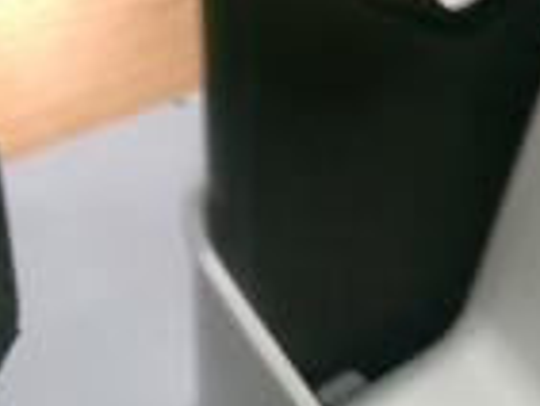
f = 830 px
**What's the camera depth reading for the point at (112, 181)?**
About 257 mm.

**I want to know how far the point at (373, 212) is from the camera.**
About 172 mm.

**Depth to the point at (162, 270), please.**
About 240 mm.

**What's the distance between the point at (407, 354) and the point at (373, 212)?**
About 68 mm.

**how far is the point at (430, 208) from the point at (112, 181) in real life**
About 112 mm.

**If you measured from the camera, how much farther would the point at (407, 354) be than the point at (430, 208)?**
About 42 mm.

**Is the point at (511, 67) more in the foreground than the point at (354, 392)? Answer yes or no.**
Yes.

